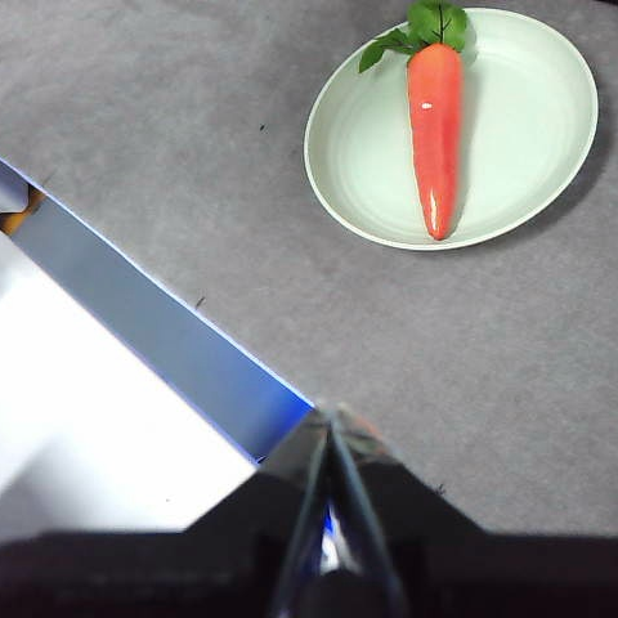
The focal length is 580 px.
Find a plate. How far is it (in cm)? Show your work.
Location: (531, 97)
Edges: (309, 179), (594, 86)
Apparent span = √((594 − 309)² + (179 − 86)²) = 300 px
Physical span ≈ 19.5 cm
Depth = focal length × physical span / apparent span = 580 × 19.5 / 300 = 37.7 cm
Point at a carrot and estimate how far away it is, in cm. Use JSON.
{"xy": [433, 41], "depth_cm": 41.8}
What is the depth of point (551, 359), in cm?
34.2
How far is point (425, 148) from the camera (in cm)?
38.5
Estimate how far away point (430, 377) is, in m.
0.36
